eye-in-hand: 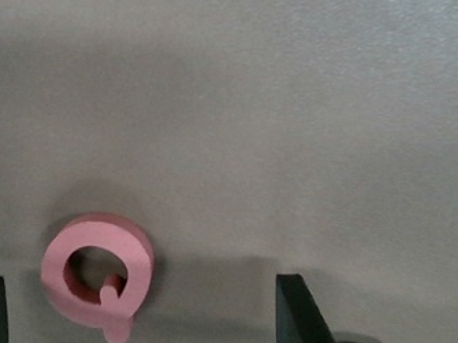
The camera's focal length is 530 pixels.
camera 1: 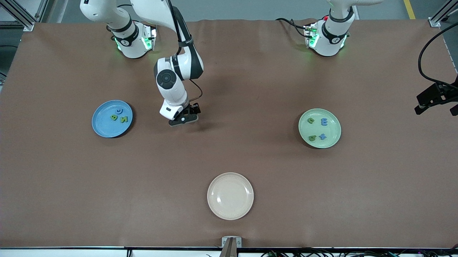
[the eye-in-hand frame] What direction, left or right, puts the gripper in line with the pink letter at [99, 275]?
left
